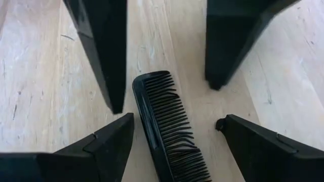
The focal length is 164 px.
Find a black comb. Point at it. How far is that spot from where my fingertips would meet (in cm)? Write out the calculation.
Where the fingertips would meet: at (178, 119), depth ≈ 10.9 cm
Black comb: at (167, 126), depth ≈ 10.8 cm
Ahead = object depth - fingertip depth = 10.8 - 10.9 = -0.1 cm
Right of the fingertips ≈ -0.8 cm
Down from the fingertips ≈ 0.4 cm
Distance = √(ahead² + right² + down²) = √((-0.1)² + (-0.8)² + 0.4²) = 0.9 cm
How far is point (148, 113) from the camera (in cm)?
10.8
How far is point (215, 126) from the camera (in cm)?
11.1
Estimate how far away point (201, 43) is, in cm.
12.9
